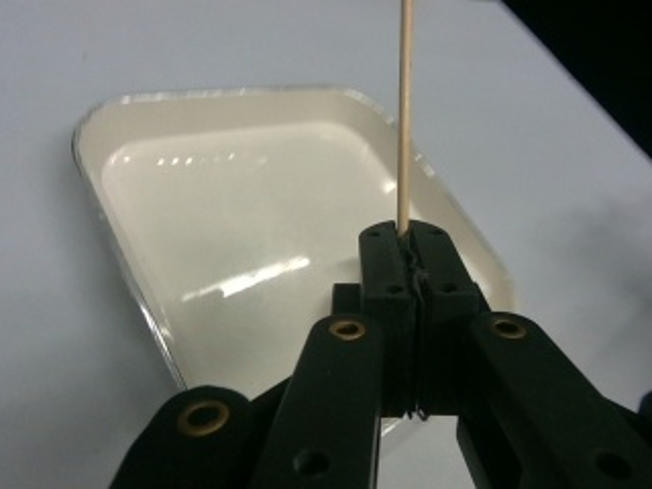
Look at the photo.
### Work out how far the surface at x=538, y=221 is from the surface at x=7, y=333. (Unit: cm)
about 26.9 cm

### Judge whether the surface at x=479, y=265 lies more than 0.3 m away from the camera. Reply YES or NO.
NO

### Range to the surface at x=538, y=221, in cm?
about 27.2 cm

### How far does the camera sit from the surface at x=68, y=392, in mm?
about 130 mm

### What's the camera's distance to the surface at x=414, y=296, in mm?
about 79 mm

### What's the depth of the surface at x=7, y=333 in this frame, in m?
about 0.133 m

